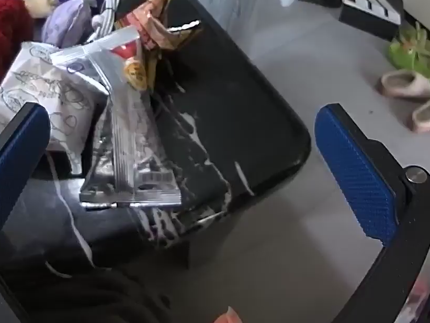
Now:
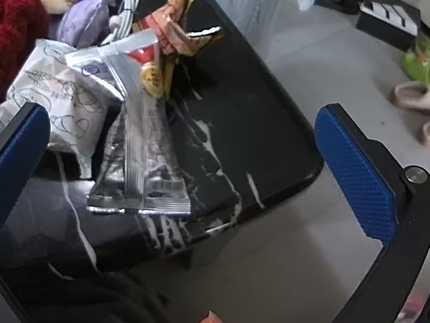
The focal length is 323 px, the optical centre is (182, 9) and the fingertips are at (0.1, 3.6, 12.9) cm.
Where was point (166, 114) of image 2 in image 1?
[151, 108]
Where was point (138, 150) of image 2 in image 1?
[125, 143]
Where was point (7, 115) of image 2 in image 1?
out of view
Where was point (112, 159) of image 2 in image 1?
[100, 153]
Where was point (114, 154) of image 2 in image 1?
[103, 148]
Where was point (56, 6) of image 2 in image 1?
[40, 10]
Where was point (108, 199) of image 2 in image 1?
[99, 194]
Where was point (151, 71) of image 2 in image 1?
[134, 65]
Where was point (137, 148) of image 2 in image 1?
[125, 140]
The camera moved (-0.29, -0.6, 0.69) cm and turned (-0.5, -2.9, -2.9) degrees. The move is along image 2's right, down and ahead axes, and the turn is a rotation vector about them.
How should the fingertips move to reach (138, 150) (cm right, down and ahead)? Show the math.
Same point in image 1: (125, 143)
Lens distortion: too large to triangulate
Depth by eye ≈ 18.0 cm
Right of the camera ≈ -2.7 cm
Down from the camera ≈ 8.5 cm
Offset = (right, down, depth) - fingertips = (-2.7, 8.5, 18.0) - (0.1, 3.6, 12.9) = (-2.8, 4.9, 5.1) cm
Between the fingers? no
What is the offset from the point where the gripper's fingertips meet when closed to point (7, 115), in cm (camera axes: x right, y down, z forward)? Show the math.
Same point in image 1: out of view, so can't triangulate
Depth by eye ≈ 18.6 cm
Right of the camera ≈ -11.8 cm
Down from the camera ≈ 7.1 cm
Offset = (right, down, depth) - fingertips = (-11.8, 7.1, 18.6) - (0.1, 3.6, 12.9) = (-11.9, 3.5, 5.7) cm
Between the fingers? no
